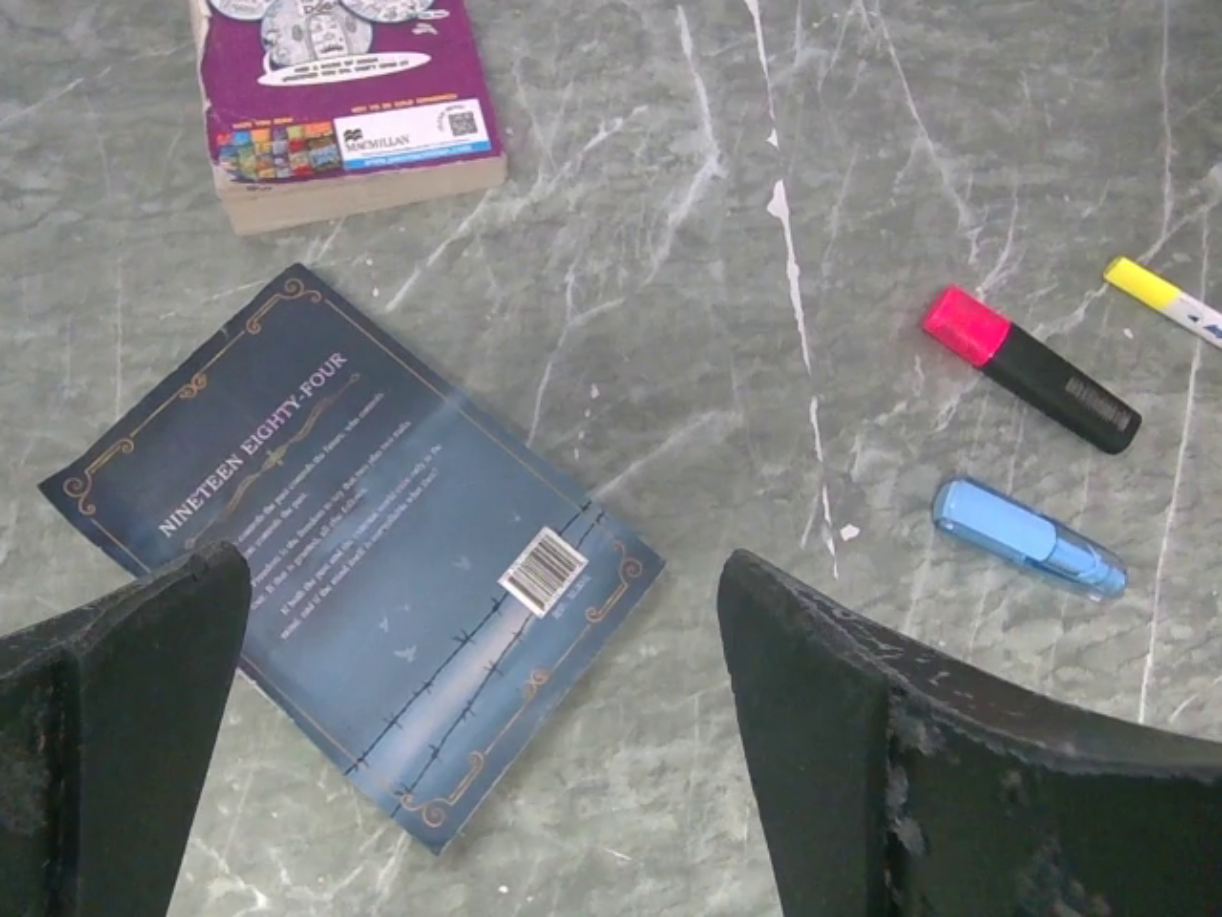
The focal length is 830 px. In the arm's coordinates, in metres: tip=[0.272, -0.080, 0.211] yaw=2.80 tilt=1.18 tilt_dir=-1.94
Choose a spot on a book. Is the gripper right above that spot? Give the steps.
Book: at (451, 581)
Going straight down, the gripper lands at: (468, 640)
Offset right in the picture: about -0.007 m
Offset up in the picture: about 0.023 m
Picture right, in the arm's axes = (cos(yaw), sin(yaw)) = (cos(2.80), sin(2.80)) = (-0.942, 0.335)
Picture up, in the arm's axes = (-sin(yaw), cos(yaw)) = (-0.335, -0.942)
Move = offset right * picture right + offset up * picture up = -0.007 * (-0.942, 0.335) + 0.023 * (-0.335, -0.942) = (-0.001, -0.024) m
Goal = tip + move = (0.272, -0.080) + (-0.001, -0.024) = (0.271, -0.104) m
Distance to move = sqrt((-0.001)^2 + (-0.024)^2) = 0.024 m
Lined up (within 0.02 m)? 0.024 >= 0.02, so no
